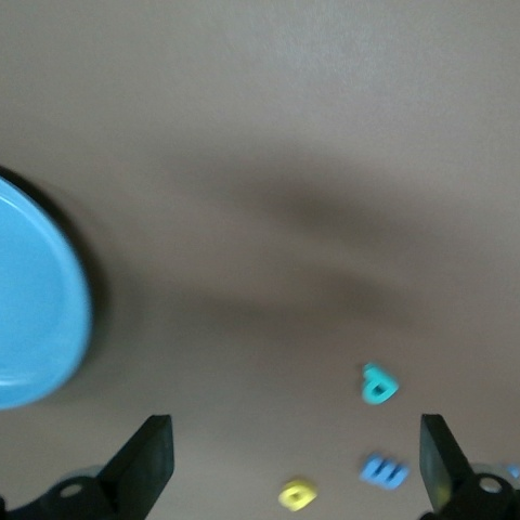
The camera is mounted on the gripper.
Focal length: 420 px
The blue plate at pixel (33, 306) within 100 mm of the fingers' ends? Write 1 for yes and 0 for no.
0
